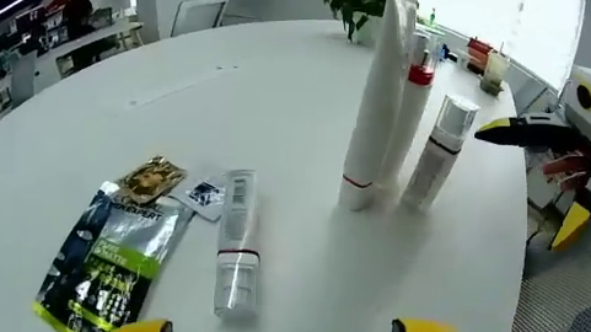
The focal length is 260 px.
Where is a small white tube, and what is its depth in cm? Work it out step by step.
Location: (237, 256)
Opposite edges: (219, 242), (256, 245)
Size in the image = √((256 − 219)² + (245 − 242)²) = 37 px
True size ≈ 2.6 cm
Depth = focal length × true size ÷ size in the image = 260 × 2.6 ÷ 37 = 18.3 cm
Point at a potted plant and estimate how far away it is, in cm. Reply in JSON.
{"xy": [353, 0], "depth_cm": 67.2}
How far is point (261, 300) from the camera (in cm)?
17.7
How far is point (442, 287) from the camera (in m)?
0.185
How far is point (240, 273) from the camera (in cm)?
16.2
